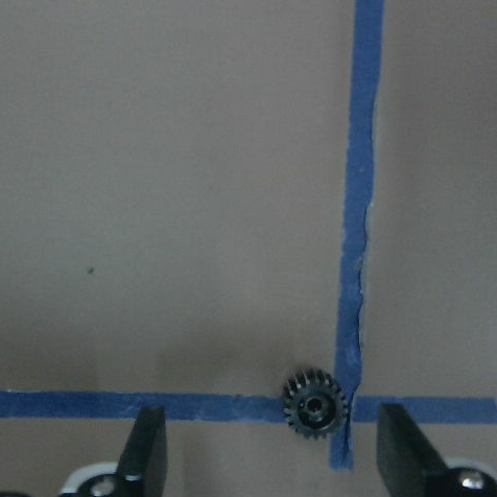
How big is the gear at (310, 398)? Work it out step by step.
Actual size ~ 2.3 cm
Edge pixels: (297, 372), (328, 433)
Size in the image = sqrt((328 - 297)**2 + (433 - 372)**2) = 68 px
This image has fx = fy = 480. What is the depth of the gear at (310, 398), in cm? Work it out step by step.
Distance from the camera = focal length * actual size / size in the image = 480 * 2.3 / 68 = 16.2 cm
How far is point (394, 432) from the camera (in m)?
0.135
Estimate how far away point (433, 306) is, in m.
0.174
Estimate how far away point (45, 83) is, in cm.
16.4
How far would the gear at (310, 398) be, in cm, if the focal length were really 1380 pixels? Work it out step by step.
Distance from the camera = focal length * actual size / size in the image = 1380 * 2.3 / 68 = 46.7 cm
